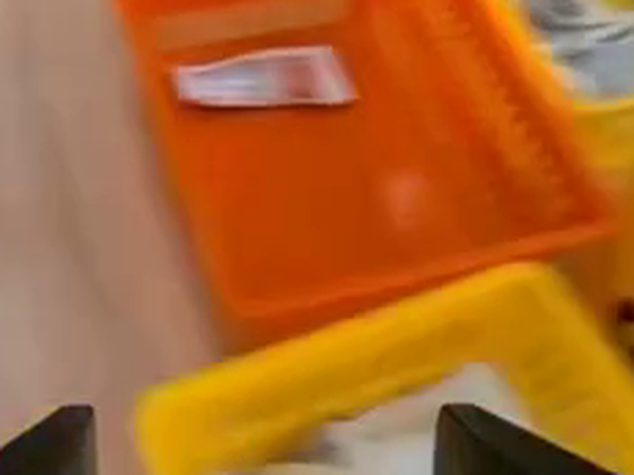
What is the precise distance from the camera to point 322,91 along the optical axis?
334mm

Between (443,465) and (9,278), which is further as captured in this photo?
(9,278)

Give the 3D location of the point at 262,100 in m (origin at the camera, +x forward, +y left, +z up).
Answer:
(0.326, 0.021, 0.049)

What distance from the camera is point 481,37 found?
0.293 meters

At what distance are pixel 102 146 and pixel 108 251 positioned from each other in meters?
0.044

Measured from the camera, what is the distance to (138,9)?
0.310m

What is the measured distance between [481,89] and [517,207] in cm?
4.0

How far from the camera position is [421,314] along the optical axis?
0.745ft

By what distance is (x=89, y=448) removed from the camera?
9.3 cm

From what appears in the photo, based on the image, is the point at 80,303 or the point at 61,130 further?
the point at 61,130

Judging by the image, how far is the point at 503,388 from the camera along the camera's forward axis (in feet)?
0.805

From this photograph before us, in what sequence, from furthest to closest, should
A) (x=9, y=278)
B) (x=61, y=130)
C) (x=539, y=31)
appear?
(x=539, y=31), (x=61, y=130), (x=9, y=278)

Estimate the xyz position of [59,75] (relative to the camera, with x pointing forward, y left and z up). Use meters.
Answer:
(0.326, 0.097, 0.061)

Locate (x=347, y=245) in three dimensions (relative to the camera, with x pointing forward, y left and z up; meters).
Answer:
(0.301, -0.009, -0.003)

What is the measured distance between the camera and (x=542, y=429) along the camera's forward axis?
243 millimetres

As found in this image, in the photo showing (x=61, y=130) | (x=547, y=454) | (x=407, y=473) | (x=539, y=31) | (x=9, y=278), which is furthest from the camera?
(x=539, y=31)

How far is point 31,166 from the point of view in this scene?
0.300 meters

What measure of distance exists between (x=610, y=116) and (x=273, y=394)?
13.6cm

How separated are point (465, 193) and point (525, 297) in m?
0.077

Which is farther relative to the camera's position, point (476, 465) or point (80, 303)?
point (80, 303)

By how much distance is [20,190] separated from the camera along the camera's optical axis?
11.57 inches

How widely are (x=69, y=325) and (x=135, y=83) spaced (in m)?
0.105

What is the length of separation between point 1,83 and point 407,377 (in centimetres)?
18.6
